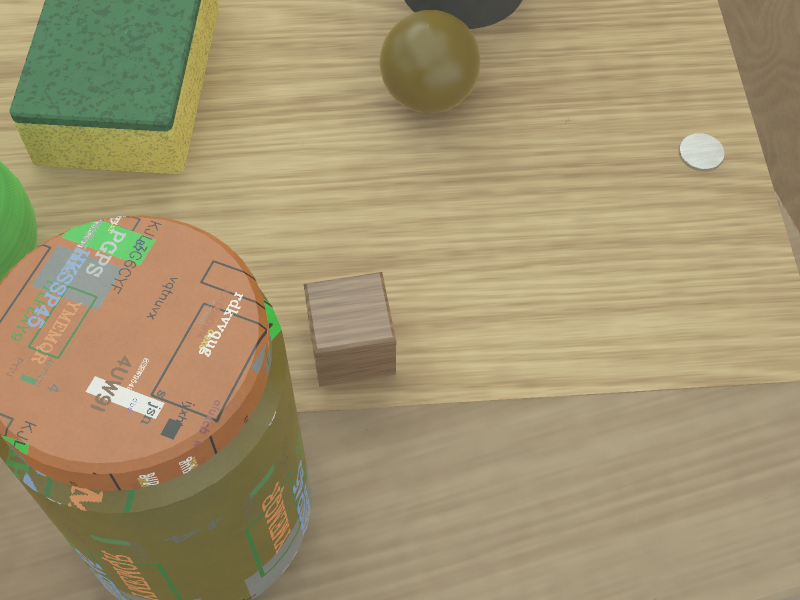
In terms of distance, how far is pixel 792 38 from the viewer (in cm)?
78.3

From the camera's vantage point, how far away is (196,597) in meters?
0.344

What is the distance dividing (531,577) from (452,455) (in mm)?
52

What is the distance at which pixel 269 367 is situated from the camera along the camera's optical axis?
0.287 metres

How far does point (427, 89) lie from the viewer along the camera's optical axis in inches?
17.77

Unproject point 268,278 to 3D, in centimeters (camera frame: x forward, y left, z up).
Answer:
(43.7, 5.2, 0.9)

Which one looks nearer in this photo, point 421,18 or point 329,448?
point 329,448

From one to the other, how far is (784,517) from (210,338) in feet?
0.739

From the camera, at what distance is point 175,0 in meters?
0.466

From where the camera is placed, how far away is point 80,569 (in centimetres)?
37.9

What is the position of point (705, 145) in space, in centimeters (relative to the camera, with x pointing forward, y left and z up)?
(47.0, -13.0, 6.6)

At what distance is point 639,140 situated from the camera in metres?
0.474

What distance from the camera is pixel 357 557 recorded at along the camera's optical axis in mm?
382

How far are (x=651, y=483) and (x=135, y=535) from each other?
0.192 m

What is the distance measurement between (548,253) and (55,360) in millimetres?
226

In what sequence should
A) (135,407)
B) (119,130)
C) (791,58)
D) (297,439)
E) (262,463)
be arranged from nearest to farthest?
(135,407) < (262,463) < (297,439) < (119,130) < (791,58)

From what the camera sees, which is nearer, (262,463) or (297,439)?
(262,463)
